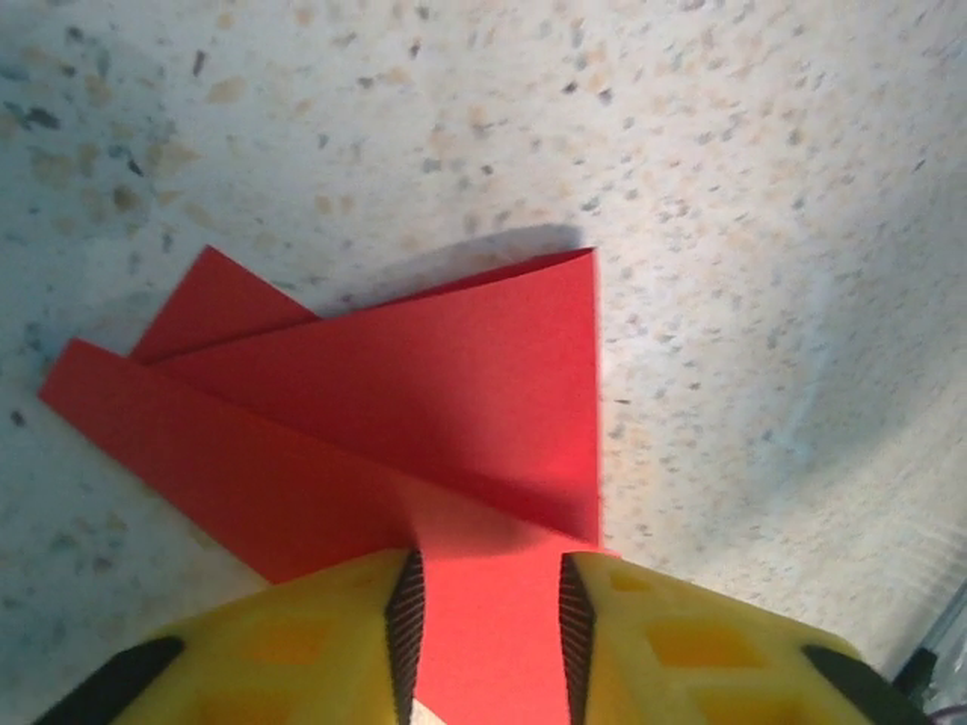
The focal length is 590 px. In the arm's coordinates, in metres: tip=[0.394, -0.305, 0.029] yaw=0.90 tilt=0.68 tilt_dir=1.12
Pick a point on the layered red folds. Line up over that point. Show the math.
Layered red folds: pixel (455, 379)
Going straight down, the gripper lands at: (449, 541)
Error right in the image ≈ 0.003 m
Error up in the image ≈ 0.030 m
Image right, in the arm's axes = (cos(yaw), sin(yaw)) = (cos(0.90), sin(0.90)) = (0.622, 0.783)
Image up, in the arm's axes = (-sin(yaw), cos(yaw)) = (-0.783, 0.622)
Move = error right × image right + error up × image up = 0.003 × (0.622, 0.783) + 0.030 × (-0.783, 0.622) = (-0.022, 0.021) m
Goal = tip + move = (0.394, -0.305) + (-0.022, 0.021) = (0.372, -0.284) m
Distance to move = √((-0.022)² + 0.021²) = 0.030 m
Lined up before moving (within 0.02 m)? 0.030 ≥ 0.02, so no
